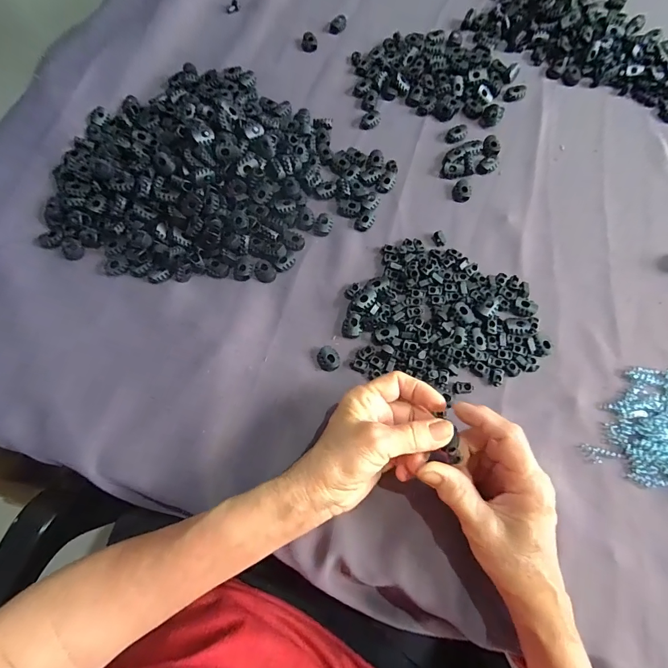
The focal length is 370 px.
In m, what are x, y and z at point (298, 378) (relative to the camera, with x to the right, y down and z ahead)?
(-0.031, 0.038, 0.327)

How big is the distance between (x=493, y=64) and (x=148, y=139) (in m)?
0.40

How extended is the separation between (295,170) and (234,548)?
336mm

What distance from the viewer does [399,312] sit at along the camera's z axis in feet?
1.13

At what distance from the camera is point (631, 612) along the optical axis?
274 mm

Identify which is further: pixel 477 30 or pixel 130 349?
pixel 477 30

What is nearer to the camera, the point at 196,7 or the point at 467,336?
the point at 467,336

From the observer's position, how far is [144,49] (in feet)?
1.49

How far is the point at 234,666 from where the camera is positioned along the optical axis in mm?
273

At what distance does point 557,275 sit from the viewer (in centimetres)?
36.5

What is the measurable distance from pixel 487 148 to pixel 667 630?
445 millimetres

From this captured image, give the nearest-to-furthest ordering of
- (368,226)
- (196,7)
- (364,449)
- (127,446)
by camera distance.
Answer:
(364,449)
(127,446)
(368,226)
(196,7)

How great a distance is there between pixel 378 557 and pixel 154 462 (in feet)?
0.63

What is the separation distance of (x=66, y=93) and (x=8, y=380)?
33.2cm

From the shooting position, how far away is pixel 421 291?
13.90 inches

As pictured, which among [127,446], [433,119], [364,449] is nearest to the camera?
[364,449]

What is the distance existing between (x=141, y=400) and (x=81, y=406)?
0.05 m

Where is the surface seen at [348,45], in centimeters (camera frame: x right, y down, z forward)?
(1.8, -35.7, 46.5)

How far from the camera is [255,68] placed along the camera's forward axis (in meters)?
0.45

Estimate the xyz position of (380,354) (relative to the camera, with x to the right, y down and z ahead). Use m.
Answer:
(0.041, 0.018, 0.332)

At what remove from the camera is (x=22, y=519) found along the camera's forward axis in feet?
1.06

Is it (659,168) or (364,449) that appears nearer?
(364,449)

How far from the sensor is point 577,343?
345 millimetres
